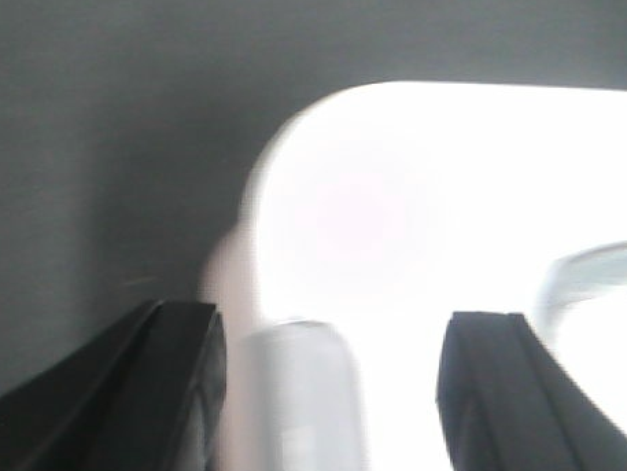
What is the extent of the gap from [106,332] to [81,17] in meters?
0.301

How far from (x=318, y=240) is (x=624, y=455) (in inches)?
5.86

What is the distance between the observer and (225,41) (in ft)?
1.280

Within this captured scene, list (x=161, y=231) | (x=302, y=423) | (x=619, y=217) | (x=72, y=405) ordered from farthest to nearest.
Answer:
(x=161, y=231) → (x=619, y=217) → (x=302, y=423) → (x=72, y=405)

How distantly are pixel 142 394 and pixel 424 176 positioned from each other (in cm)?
16.6

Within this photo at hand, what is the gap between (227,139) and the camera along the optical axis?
0.378m

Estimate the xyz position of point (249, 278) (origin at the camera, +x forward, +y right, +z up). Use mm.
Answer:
(223, -21, -14)

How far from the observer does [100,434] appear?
0.278 ft

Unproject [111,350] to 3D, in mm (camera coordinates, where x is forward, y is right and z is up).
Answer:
(99, -29, -17)

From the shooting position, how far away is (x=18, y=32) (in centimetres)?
34.7

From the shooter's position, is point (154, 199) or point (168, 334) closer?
point (168, 334)

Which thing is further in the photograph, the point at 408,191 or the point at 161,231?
the point at 161,231

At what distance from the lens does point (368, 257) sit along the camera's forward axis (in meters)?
0.228

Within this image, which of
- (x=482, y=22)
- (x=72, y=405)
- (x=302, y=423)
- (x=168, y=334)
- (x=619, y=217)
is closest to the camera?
(x=72, y=405)

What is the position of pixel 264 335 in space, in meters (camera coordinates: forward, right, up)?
(0.204, -0.015, -0.030)

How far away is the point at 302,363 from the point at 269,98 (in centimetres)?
22.7

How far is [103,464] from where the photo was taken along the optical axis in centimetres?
8.0

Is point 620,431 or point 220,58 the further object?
point 220,58

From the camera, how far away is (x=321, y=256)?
0.222 m

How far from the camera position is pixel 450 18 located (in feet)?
1.473

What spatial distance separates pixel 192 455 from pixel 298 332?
113 mm

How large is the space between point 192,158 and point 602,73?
0.309 m

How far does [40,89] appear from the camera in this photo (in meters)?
0.345
